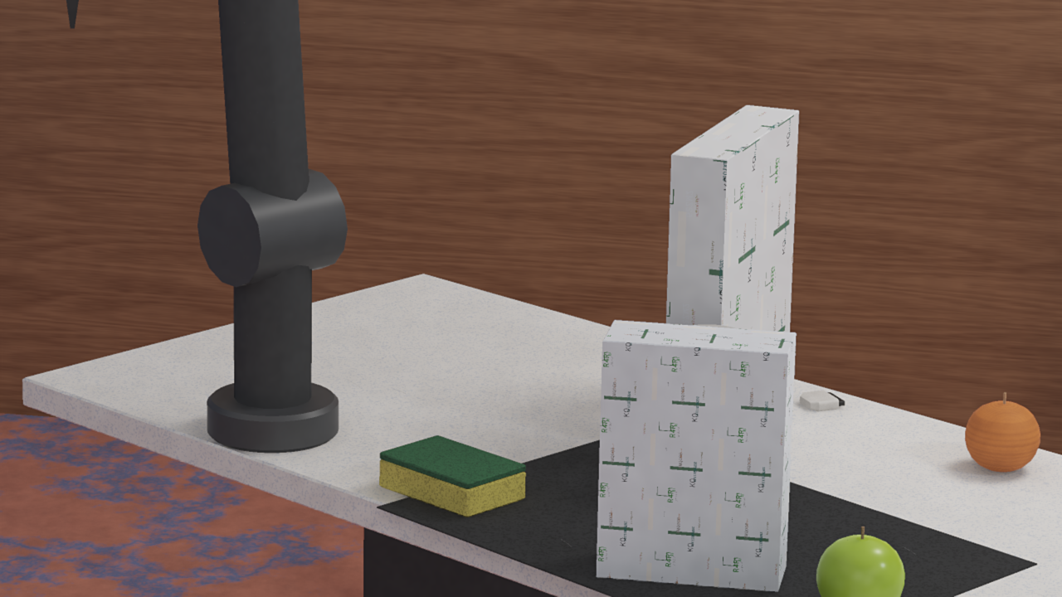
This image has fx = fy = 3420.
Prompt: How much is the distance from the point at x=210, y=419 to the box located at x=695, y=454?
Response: 0.56 m

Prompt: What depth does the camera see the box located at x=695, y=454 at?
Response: 2.75 m

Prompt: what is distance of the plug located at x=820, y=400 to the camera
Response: 3.23 m

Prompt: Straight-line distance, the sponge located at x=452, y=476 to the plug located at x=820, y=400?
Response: 0.46 m

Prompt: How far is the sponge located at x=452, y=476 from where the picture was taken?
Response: 2.93 m

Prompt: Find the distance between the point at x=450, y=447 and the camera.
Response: 3.00 m

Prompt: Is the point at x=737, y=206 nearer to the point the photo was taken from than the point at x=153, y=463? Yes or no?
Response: yes

